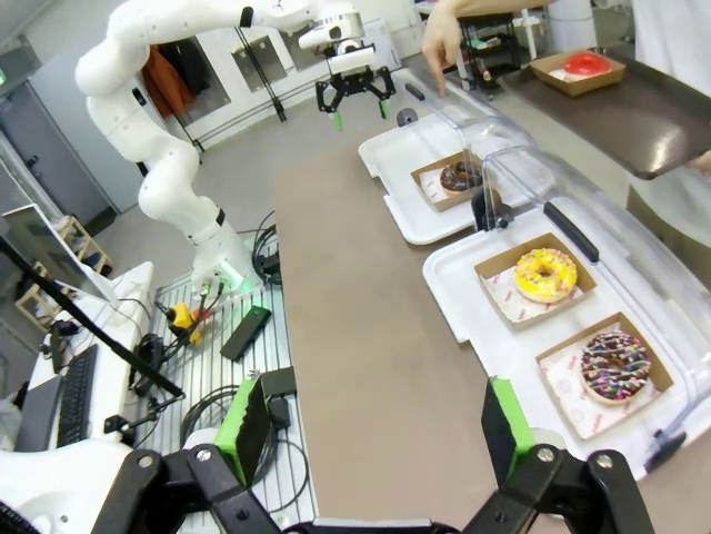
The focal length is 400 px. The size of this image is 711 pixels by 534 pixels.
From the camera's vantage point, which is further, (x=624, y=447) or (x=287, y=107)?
(x=287, y=107)

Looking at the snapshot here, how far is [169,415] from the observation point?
85.2 cm

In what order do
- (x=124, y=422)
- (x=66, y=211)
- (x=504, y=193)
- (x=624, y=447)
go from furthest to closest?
(x=66, y=211), (x=124, y=422), (x=504, y=193), (x=624, y=447)

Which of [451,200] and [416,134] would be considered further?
[416,134]

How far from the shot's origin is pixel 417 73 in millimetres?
795

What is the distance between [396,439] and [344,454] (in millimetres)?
73

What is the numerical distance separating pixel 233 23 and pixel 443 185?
1.691ft

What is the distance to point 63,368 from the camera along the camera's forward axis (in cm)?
100.1

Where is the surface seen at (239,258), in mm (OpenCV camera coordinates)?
(-312, -44, 1044)

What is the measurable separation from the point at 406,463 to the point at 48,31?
476.5cm

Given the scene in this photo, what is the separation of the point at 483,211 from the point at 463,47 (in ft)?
9.276

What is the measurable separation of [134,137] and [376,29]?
145.03 inches

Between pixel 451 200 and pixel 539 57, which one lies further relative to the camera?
pixel 539 57

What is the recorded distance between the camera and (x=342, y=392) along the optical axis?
22.66 inches

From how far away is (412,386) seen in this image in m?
0.540

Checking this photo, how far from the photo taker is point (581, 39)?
249.4 cm

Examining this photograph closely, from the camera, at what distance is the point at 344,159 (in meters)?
1.048

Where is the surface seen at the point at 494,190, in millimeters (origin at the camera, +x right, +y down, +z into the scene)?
(226, -137, 618)

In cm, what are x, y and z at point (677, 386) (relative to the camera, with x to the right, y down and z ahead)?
(39.7, 13.8, 36.9)

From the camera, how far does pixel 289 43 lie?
11.927ft

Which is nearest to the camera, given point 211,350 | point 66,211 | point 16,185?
point 211,350

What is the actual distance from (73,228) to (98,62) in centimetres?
321.6

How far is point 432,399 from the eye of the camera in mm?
516
